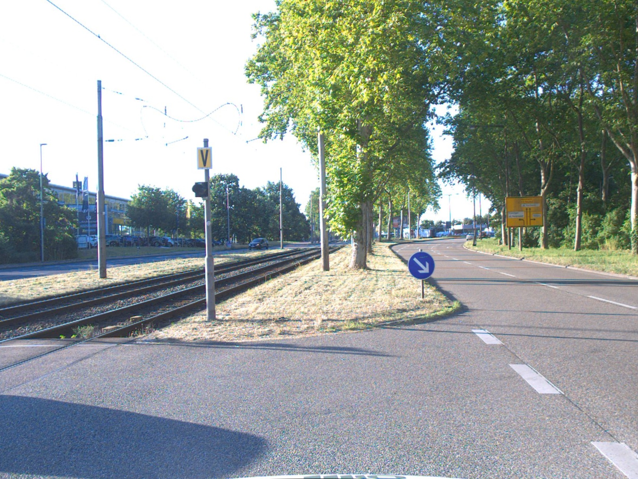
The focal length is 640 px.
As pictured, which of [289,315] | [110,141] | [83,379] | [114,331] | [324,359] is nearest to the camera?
[83,379]

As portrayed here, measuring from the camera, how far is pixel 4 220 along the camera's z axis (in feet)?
187

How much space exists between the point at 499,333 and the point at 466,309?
377cm

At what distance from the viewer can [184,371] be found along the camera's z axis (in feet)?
24.8

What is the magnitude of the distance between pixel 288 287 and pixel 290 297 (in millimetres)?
2614

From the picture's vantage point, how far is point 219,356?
850 cm

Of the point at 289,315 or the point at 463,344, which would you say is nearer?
the point at 463,344

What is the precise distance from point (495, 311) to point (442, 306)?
1070mm

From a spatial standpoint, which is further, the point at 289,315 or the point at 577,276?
the point at 577,276

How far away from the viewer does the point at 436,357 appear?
8138 millimetres

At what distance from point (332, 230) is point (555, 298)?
10.4 metres

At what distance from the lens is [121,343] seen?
988 centimetres

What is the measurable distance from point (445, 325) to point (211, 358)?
14.4 feet

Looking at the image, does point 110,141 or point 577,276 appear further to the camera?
point 110,141

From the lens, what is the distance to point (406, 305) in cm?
1296

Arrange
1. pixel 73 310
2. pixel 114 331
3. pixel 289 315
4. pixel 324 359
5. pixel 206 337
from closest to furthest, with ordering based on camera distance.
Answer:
pixel 324 359
pixel 206 337
pixel 114 331
pixel 289 315
pixel 73 310

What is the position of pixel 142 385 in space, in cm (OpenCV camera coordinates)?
(-189, 148, 690)

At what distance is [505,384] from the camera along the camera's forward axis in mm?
6639

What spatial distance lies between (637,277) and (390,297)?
499 inches

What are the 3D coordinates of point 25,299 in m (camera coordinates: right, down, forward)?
(-8.77, 1.70, 19.27)

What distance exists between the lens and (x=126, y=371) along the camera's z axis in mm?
7687

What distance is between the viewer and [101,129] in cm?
2762

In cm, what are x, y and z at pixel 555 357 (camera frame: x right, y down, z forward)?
(297, 140, 809)
